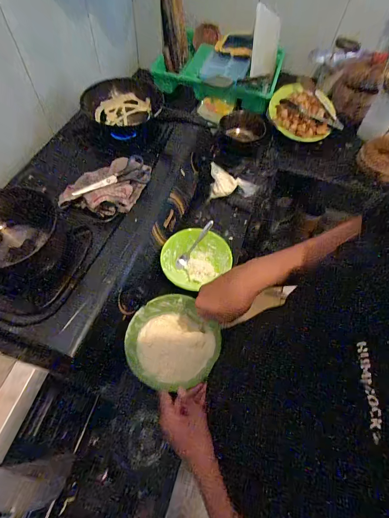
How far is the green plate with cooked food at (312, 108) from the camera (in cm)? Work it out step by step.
Edges: (267, 112), (335, 112)
Actual size ≈ 21.8 cm
Size in the image = 335 − 267 = 68 px
Focal length ≈ 290 px
Depth = focal length × actual size ÷ size in the image = 290 × 21.8 ÷ 68 = 93.0 cm
